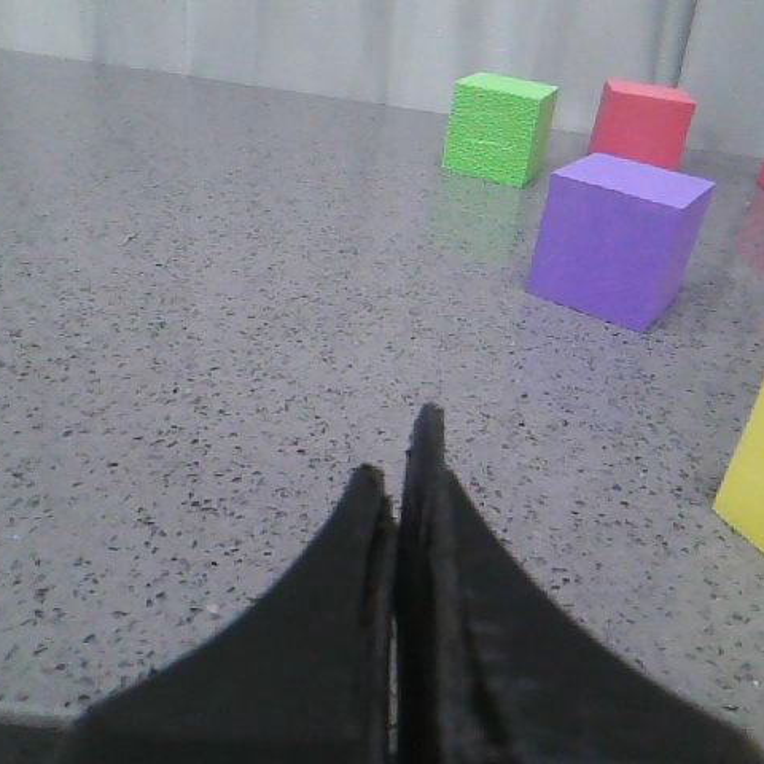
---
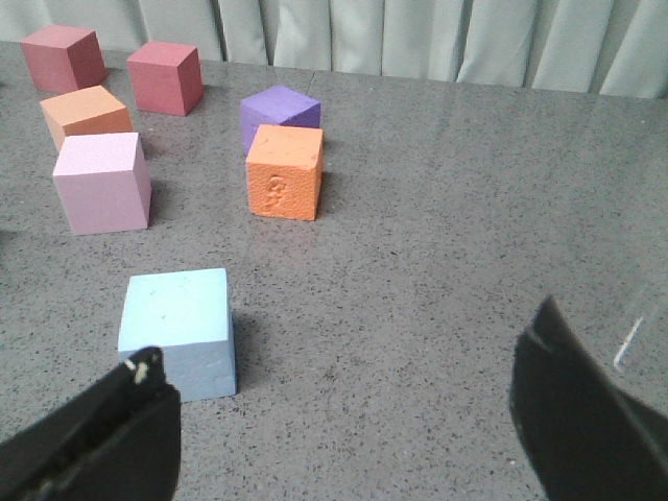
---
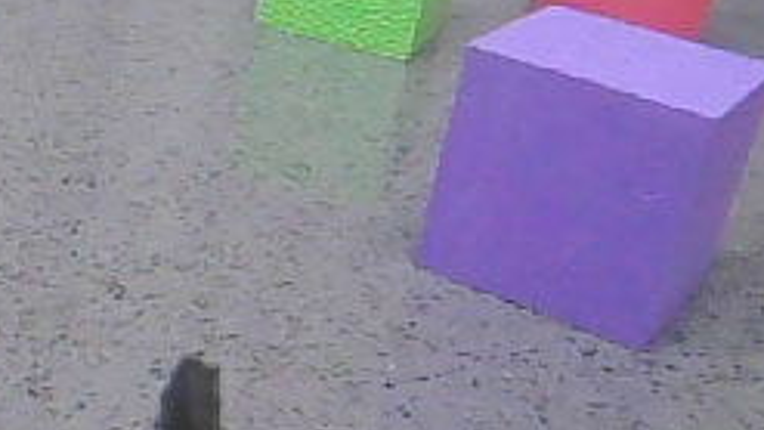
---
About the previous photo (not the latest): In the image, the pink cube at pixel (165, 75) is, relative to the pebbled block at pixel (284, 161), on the left.
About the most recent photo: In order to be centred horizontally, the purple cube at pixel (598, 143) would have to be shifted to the left.
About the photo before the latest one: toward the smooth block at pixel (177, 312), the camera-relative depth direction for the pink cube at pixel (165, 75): closer
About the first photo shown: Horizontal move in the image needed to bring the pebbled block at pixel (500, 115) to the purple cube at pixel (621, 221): right.
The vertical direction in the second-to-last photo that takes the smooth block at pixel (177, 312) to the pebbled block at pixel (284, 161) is up.
